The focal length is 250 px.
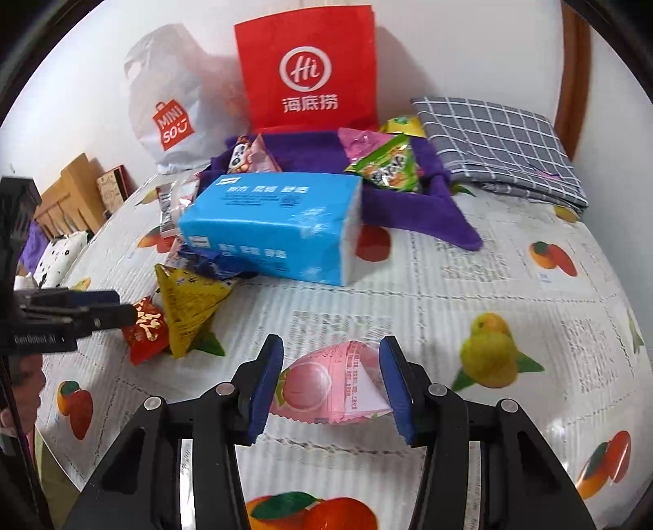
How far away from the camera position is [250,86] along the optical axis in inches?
12.96

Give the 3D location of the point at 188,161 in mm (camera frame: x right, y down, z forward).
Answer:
(-297, -241, 418)

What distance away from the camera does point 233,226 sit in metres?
0.184

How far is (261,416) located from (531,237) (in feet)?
1.072

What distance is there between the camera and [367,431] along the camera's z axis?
0.127 meters

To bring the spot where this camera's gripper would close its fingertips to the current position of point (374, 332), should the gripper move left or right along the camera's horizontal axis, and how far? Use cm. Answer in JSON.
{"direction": "right", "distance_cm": 3.0}

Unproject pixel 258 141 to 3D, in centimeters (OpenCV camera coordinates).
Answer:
(-10.7, -19.7, 31.5)

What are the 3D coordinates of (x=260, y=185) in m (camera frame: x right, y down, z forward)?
(-0.063, -0.082, 0.208)

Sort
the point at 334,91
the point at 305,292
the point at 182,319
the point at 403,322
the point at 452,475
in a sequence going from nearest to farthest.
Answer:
the point at 452,475, the point at 182,319, the point at 403,322, the point at 305,292, the point at 334,91

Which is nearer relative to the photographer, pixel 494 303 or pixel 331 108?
pixel 494 303

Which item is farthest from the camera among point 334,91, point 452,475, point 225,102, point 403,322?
point 225,102

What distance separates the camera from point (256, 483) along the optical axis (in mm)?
108

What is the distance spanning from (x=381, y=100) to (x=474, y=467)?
57.5cm

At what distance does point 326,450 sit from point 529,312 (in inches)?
7.78

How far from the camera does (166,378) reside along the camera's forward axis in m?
0.151

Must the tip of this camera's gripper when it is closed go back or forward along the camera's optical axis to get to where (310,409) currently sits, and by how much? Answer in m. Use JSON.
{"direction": "back", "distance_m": 0.033}

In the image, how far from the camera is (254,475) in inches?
4.39

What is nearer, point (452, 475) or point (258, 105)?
point (452, 475)

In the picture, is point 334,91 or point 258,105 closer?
point 334,91

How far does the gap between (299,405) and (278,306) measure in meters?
0.107

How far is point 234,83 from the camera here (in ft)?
1.230

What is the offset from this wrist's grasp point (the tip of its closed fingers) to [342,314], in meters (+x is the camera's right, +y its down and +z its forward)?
(0.007, -0.009, 0.059)

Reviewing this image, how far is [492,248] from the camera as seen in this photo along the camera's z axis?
224mm

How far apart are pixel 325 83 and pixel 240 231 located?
31.3 cm

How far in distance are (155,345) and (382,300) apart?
0.604ft

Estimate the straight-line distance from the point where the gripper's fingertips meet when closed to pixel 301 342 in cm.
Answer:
5.1

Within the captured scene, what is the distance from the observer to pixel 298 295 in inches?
7.95
